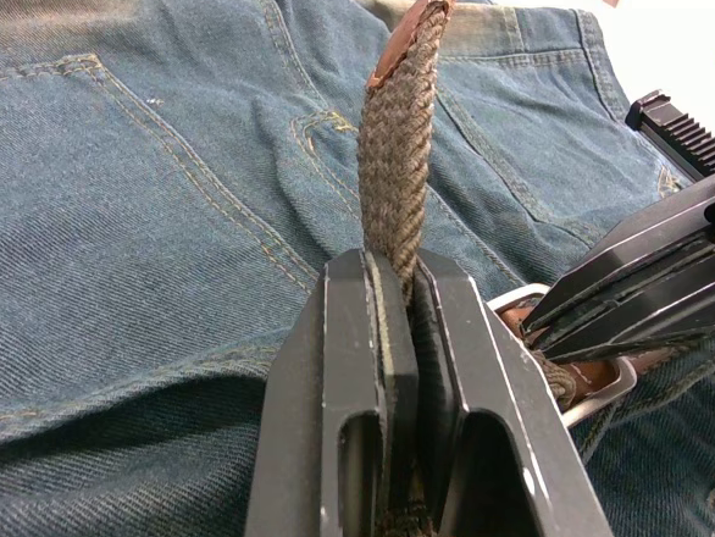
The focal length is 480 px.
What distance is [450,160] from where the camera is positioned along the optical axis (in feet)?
0.784

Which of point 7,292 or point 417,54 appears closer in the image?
point 417,54

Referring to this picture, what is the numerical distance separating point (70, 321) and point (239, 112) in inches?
5.20

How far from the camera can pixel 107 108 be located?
0.678 ft

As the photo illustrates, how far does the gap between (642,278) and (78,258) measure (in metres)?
0.168

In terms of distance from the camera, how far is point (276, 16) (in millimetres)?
276

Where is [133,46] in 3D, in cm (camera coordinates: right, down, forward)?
(-11.0, -10.9, 23.2)

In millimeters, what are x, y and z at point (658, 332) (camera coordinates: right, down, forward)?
(78, 17, 124)

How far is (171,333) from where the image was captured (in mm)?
142

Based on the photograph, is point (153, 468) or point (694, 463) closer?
point (153, 468)

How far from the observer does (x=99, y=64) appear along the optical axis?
0.223m

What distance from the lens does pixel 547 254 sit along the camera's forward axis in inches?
8.25

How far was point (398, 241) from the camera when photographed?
8.0 cm

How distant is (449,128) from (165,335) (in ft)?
0.625

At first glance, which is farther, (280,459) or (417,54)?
(417,54)

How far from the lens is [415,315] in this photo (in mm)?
74

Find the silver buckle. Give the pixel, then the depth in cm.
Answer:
(578, 391), 14.2 cm

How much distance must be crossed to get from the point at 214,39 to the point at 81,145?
102 mm
